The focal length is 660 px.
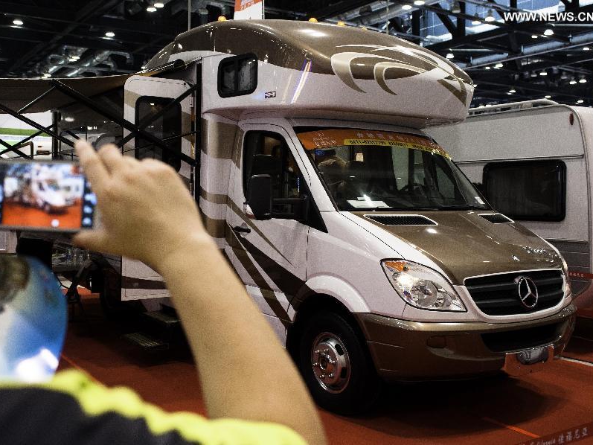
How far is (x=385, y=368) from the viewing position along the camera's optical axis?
14.5 ft

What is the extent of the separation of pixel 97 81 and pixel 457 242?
3.92 m

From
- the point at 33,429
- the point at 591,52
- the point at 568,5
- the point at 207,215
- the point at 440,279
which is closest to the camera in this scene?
the point at 33,429

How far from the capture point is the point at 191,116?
5.91 m

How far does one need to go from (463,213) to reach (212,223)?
6.90ft

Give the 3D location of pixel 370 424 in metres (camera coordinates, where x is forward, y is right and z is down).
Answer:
(4.64, 0.52, 1.41)

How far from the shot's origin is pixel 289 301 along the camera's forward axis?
201 inches

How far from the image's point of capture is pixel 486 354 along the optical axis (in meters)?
4.44

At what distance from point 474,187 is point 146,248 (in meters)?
5.49

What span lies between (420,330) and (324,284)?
813mm

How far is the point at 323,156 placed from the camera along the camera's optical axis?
5146 mm

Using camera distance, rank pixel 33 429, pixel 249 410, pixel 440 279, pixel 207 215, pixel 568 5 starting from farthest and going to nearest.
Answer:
1. pixel 568 5
2. pixel 207 215
3. pixel 440 279
4. pixel 249 410
5. pixel 33 429

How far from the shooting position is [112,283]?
7535 millimetres

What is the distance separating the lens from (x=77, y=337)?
7.08 m

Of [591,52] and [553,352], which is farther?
[591,52]

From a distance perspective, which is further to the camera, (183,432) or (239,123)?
(239,123)

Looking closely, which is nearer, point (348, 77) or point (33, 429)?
point (33, 429)

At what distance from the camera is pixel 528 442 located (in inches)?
153

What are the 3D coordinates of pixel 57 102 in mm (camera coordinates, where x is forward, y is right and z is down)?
(8558, -3097, -1558)

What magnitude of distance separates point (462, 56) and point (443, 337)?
574 inches

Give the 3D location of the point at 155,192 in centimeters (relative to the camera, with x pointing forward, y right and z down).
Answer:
(76, -16, -3)

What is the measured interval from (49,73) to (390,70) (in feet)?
49.8

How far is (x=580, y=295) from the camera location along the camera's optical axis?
6788 mm
